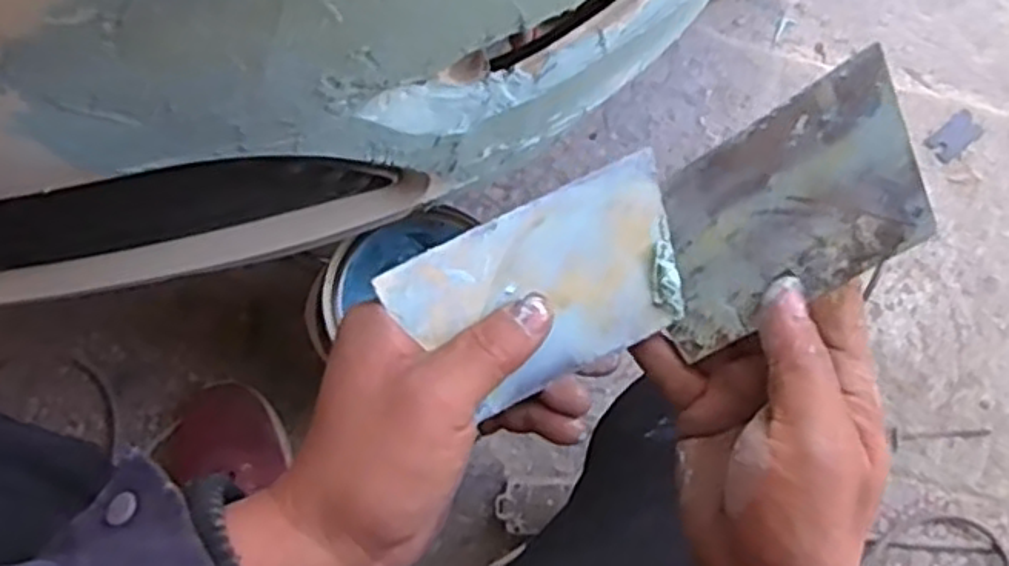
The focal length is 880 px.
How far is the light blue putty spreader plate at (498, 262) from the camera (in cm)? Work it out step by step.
Opposite edges: (377, 300), (656, 161)
Physical size ≈ 13.2 cm
Apparent size = √((656 − 377)² + (300 − 161)²) = 312 px
Distance from the camera = focal length × physical size ÷ apparent size = 880 × 13.2 ÷ 312 = 37.2 cm
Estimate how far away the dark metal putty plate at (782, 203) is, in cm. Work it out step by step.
Opposite edges: (668, 332), (928, 196)
Physical size ≈ 12.1 cm
Apparent size = √((928 − 668)² + (332 − 196)²) = 293 px
Distance from the camera = focal length × physical size ÷ apparent size = 880 × 12.1 ÷ 293 = 36.3 cm
